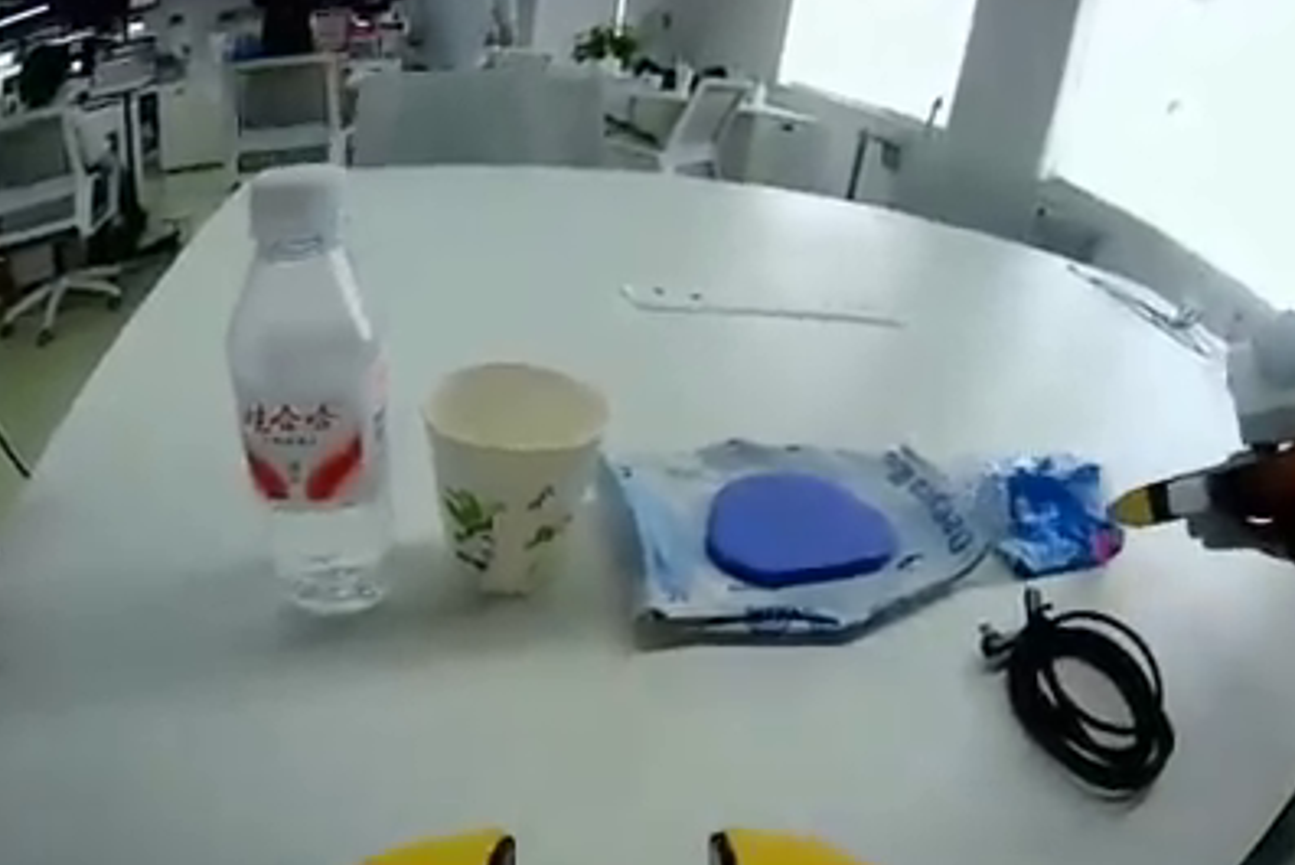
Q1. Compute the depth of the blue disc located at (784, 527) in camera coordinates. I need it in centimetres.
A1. 33.8 centimetres

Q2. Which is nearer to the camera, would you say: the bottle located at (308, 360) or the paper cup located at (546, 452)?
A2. The bottle

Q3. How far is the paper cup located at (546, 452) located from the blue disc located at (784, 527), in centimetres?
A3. 14.8 centimetres

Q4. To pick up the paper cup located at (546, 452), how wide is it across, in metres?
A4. 0.059 metres

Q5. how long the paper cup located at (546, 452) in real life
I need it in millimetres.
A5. 97 millimetres

